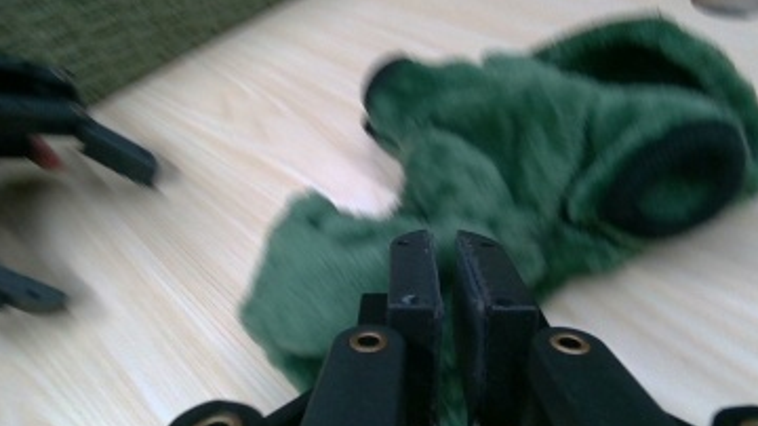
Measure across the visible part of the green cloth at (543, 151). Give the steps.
Real size ≈ 20.4 cm
Edge pixels: (266, 255), (739, 78)
Apparent size = √((739 - 266)² + (255 - 78)²) = 505 px
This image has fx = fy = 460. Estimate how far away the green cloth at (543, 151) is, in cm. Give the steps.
Distance from the camera = focal length · real size / apparent size = 460 · 20.4 / 505 = 18.6 cm
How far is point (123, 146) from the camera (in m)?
0.24
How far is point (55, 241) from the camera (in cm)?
24.6
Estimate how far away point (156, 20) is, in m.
0.32
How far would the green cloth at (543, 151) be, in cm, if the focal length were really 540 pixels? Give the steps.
Distance from the camera = focal length · real size / apparent size = 540 · 20.4 / 505 = 21.8 cm
